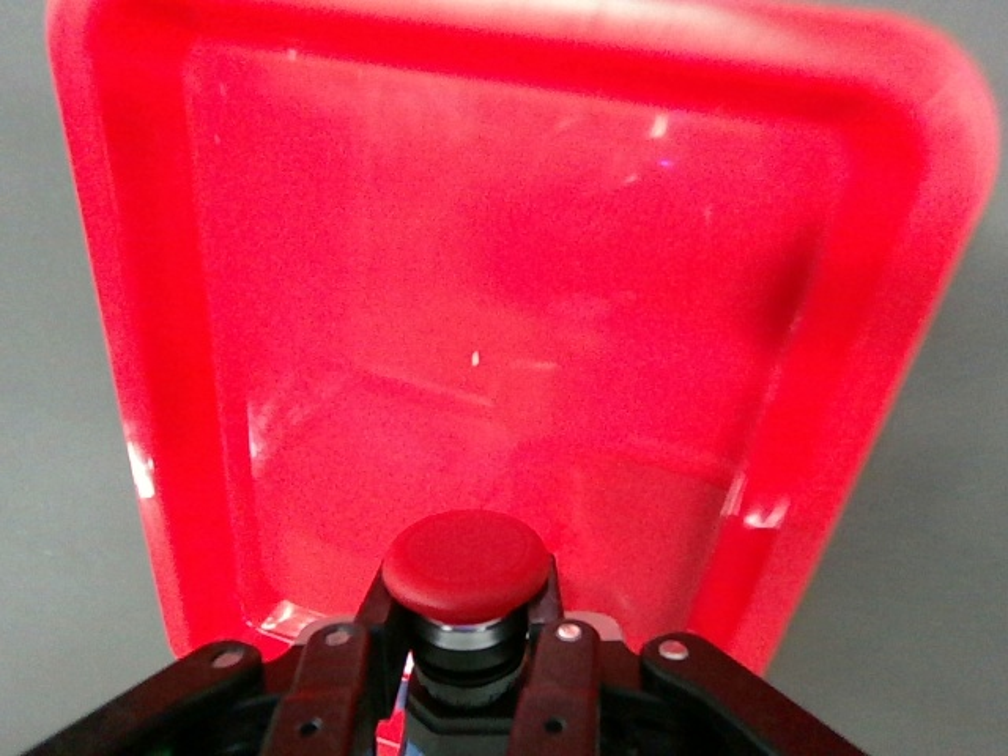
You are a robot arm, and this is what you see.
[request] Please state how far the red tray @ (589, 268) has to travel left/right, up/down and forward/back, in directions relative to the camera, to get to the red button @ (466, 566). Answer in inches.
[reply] Left: 1.4 in, down: 3.1 in, back: 2.6 in
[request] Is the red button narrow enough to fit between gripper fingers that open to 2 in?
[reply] Yes
